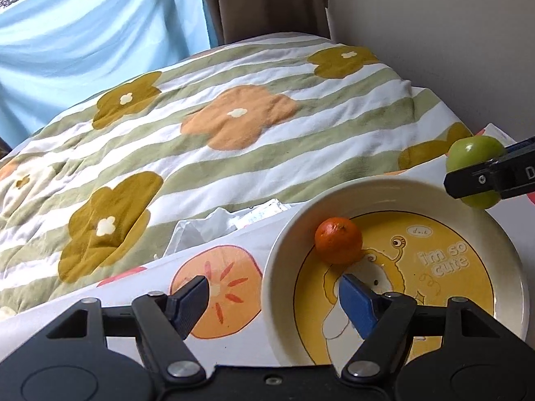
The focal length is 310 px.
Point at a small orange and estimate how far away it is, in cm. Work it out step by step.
Position in the image: (338, 240)
Endpoints: (314, 241), (363, 241)
Size in pixels = 363 - 314 = 49 px
True size ~ 3.8 cm
Depth = focal length * true size / size in pixels = 310 * 3.8 / 49 = 24.0 cm
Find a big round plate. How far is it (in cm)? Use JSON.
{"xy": [279, 256], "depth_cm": 21.7}
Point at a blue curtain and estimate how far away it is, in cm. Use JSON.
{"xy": [75, 39], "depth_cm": 97.6}
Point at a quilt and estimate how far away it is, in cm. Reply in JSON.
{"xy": [205, 101], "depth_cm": 80.2}
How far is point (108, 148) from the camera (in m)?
0.751
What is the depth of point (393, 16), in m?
0.825
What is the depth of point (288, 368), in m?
0.064
